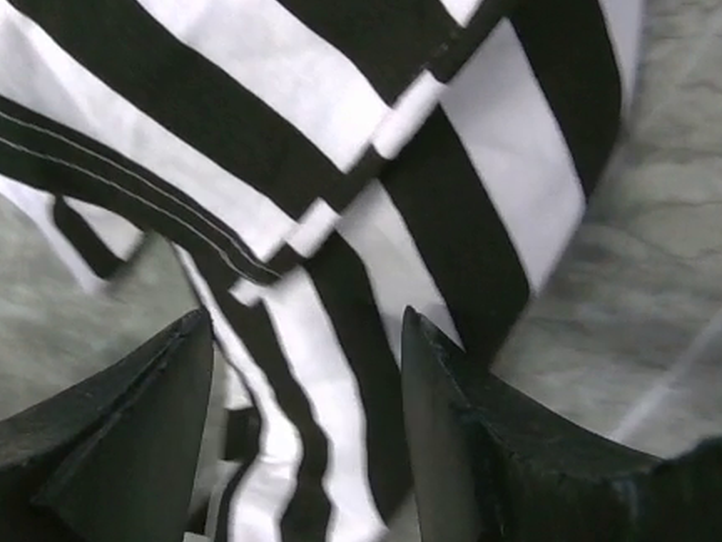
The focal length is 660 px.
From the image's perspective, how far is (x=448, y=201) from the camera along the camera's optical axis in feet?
0.470

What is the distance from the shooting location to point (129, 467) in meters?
0.089

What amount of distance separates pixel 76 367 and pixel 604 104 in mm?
242

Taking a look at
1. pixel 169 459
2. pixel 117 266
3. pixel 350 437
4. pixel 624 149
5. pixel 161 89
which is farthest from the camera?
pixel 117 266

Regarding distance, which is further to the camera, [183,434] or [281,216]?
[281,216]

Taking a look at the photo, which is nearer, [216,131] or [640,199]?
[216,131]

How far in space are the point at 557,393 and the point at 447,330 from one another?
1.79 inches

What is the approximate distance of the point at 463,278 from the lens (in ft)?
0.498

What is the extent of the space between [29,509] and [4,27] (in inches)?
4.33

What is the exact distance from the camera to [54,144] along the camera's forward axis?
0.476ft

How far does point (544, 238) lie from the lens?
5.80 inches

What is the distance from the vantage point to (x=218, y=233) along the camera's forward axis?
0.521ft

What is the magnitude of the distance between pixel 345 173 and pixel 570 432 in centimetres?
7.2

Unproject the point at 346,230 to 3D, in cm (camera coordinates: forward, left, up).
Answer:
(15.4, 0.4, 1.0)

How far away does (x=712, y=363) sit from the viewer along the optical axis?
0.163 meters

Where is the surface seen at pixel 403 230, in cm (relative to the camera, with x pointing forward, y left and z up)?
(14.8, -0.9, 0.9)

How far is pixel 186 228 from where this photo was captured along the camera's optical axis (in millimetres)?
165

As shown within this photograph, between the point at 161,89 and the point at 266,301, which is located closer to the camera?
the point at 161,89

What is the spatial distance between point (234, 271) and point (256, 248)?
0.059ft

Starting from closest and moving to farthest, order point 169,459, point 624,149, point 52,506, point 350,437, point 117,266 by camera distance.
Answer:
1. point 52,506
2. point 169,459
3. point 624,149
4. point 350,437
5. point 117,266

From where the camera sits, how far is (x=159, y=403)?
0.338 feet

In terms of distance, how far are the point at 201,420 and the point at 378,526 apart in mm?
69

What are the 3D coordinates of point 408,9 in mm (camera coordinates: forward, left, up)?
(120, -9, 48)
